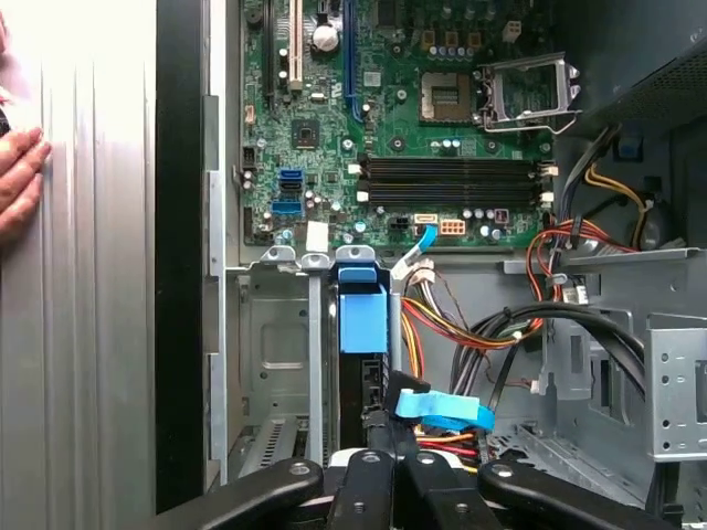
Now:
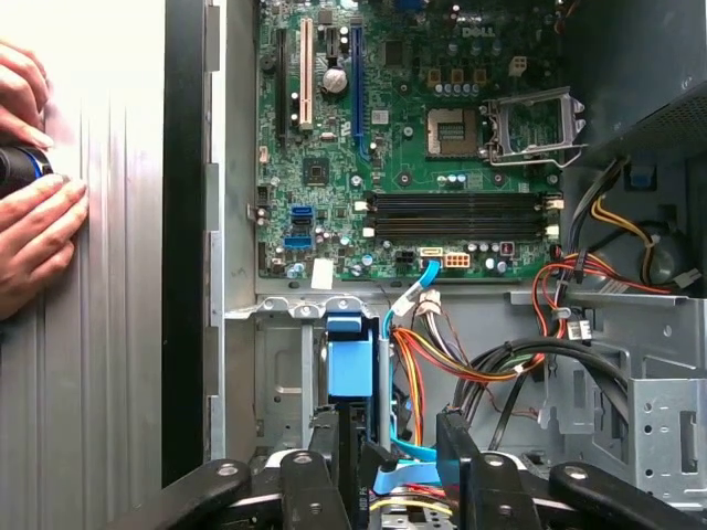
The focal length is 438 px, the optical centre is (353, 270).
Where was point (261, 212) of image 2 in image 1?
[247, 175]
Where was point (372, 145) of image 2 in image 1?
[365, 107]
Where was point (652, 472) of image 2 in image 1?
[669, 422]
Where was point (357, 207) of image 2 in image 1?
[350, 170]
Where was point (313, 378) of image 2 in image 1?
[322, 334]
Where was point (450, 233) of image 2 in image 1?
[444, 200]
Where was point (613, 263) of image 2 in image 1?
[606, 230]
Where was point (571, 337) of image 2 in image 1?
[567, 303]
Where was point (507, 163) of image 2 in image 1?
[501, 130]
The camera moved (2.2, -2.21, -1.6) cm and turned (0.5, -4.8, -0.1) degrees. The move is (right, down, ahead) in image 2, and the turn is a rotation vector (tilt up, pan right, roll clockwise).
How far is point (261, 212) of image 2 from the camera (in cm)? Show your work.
In image 1: (247, 175)
Lens distortion: small
With the camera's turn undone = (247, 175) rotated by (-0.5, 4.8, 0.1) degrees = (285, 180)
Disparity in y = 180 - 212 = -32 px
Pixels from centre = 180 - 270 = -90 px
Depth = (focal length * move down - pixels from centre * move ahead) / disparity = (438 * (-2.21) - (-90) * (-1.6)) / (-32) = (-967.98 - 144) / (-32) = -1111.98 / (-32) = 34.7 cm
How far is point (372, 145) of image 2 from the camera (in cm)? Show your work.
In image 1: (365, 107)
Lens distortion: small
With the camera's turn undone = (365, 107) rotated by (-0.5, 4.8, 0.1) degrees = (402, 110)
Disparity in y = 110 - 145 = -35 px
Pixels from centre = 110 - 270 = -160 px
Depth = (focal length * move down - pixels from centre * move ahead) / disparity = (438 * (-2.21) - (-160) * (-1.6)) / (-35) = (-967.98 - 256) / (-35) = -1223.98 / (-35) = 35.0 cm
